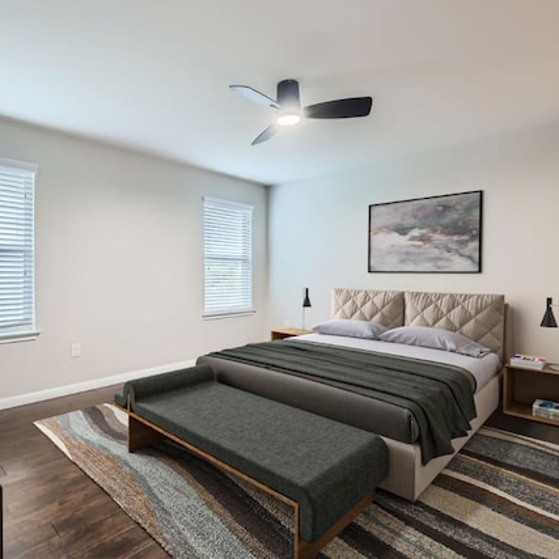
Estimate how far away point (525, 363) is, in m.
3.240
